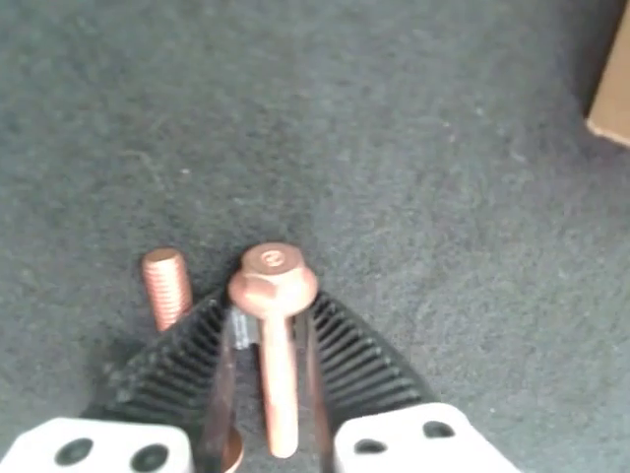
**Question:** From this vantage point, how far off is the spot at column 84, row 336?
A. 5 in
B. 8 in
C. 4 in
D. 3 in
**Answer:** A. 5 in

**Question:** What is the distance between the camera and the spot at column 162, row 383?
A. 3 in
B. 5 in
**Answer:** A. 3 in

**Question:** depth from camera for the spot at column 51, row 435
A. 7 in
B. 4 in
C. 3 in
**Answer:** C. 3 in

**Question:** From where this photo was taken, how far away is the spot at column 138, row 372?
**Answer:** 3 in

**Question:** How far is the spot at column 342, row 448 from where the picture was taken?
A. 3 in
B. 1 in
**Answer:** A. 3 in

